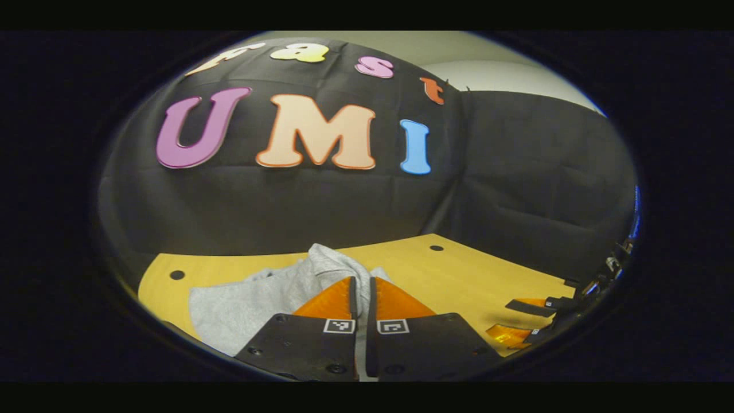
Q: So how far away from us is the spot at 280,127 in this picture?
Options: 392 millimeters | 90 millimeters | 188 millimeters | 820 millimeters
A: 392 millimeters
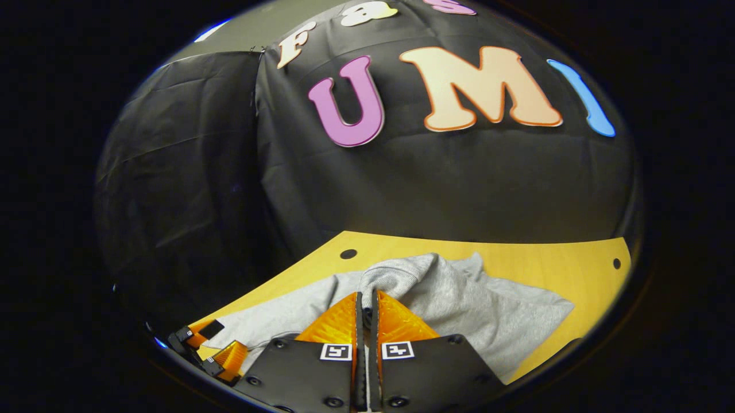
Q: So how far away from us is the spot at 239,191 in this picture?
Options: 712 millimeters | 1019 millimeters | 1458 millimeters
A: 712 millimeters
